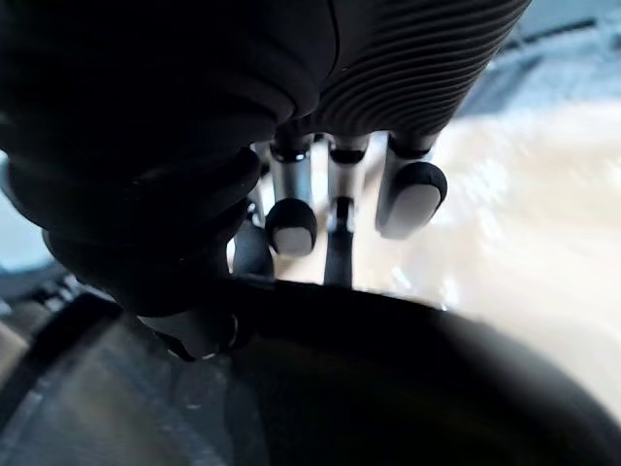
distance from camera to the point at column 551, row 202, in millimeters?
around 161 millimeters
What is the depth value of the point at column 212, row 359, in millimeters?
around 80 millimeters
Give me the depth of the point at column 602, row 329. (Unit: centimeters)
around 11.5 centimeters
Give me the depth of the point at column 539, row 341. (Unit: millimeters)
around 121 millimeters
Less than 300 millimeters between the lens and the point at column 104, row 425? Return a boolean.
true
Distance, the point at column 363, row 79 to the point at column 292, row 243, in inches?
around 2.7 inches
